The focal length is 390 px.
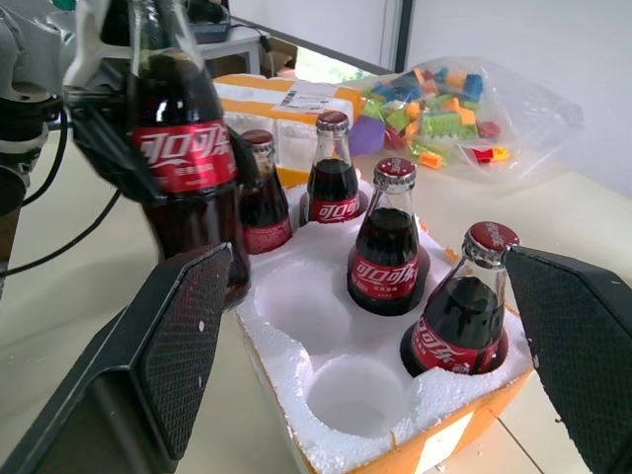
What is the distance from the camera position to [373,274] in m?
0.289

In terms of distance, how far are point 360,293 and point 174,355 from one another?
0.812 feet

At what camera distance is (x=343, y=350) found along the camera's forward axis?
28.6 centimetres

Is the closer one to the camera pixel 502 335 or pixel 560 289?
pixel 560 289

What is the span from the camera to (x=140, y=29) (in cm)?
17.7

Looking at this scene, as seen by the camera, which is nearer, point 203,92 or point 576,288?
point 576,288

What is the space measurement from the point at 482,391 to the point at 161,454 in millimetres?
213

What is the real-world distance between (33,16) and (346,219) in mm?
270

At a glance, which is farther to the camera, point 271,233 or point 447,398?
point 271,233

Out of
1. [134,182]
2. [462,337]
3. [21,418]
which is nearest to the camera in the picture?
[134,182]

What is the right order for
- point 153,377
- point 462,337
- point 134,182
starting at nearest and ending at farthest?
point 153,377 → point 134,182 → point 462,337

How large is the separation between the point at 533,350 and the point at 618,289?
0.025m

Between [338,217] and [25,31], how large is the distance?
263 mm

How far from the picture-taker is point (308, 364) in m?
0.255

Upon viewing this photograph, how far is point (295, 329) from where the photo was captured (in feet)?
0.967

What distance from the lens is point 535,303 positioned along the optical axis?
0.087 m

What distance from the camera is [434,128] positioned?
23.56 inches

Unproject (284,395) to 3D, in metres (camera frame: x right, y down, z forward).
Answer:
(-0.017, 0.094, 0.230)

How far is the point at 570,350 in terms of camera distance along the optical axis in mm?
73

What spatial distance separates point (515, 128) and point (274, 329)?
498mm

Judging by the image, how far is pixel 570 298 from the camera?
0.243 feet

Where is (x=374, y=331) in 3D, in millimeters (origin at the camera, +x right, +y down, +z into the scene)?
(47, 72, 296)

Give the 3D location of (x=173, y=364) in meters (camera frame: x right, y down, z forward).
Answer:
(-0.024, 0.022, 0.066)
